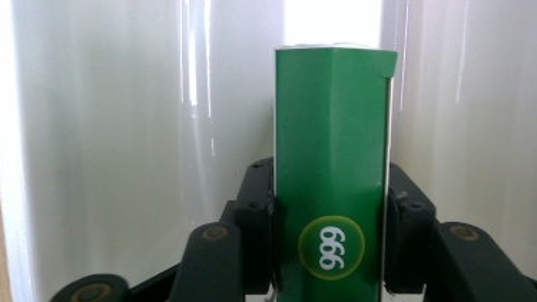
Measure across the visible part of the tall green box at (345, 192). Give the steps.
Actual size ≈ 2.9 cm
Edge pixels: (275, 191), (383, 194)
Apparent size = √((383 - 275)² + (194 - 191)²) = 108 px
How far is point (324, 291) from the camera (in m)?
0.083
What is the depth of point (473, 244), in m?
0.068
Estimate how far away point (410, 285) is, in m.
0.082
